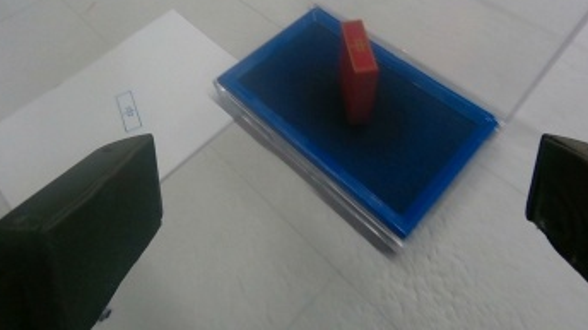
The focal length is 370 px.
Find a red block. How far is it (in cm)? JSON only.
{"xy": [358, 65], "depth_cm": 15.8}
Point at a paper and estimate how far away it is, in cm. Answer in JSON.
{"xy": [142, 93], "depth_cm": 23.2}
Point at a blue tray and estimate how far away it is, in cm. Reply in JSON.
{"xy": [393, 159], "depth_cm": 18.2}
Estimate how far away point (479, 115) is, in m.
0.192
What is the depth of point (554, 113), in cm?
21.1
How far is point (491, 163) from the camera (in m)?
0.196
